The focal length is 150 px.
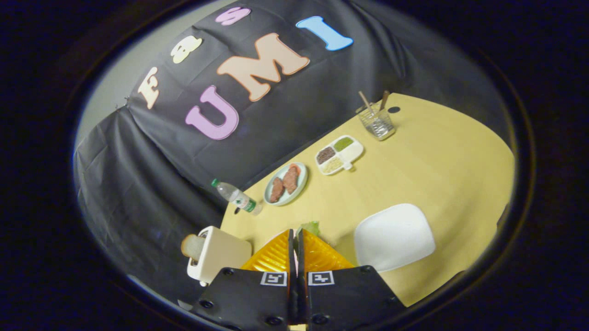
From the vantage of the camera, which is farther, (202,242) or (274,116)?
(274,116)

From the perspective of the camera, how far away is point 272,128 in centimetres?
76.4

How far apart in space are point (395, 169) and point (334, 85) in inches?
23.23

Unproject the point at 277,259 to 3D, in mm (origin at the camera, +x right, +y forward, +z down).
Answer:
(-15, 88, 71)

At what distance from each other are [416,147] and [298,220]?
1.342 feet

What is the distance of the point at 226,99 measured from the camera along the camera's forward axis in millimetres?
638

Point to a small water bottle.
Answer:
[237,197]

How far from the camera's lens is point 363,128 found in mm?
544

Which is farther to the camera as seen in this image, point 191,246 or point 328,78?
point 328,78

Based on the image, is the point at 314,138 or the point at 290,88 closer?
the point at 290,88

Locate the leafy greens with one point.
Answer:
(312,227)

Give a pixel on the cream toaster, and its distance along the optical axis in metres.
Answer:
(220,255), 0.307 metres

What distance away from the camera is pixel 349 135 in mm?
572

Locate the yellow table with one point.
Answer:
(437, 161)

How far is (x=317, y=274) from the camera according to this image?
0.065 metres

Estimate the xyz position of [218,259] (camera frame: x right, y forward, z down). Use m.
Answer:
(-0.214, 0.292, 0.269)

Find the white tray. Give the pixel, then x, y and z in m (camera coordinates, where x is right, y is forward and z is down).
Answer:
(394, 236), at (0.176, 0.212, 0.139)

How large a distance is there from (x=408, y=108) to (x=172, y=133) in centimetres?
127.8

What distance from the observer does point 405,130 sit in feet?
1.237

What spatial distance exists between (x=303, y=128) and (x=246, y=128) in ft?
0.992

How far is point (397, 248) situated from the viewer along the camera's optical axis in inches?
7.46

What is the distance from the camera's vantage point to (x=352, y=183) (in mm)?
391
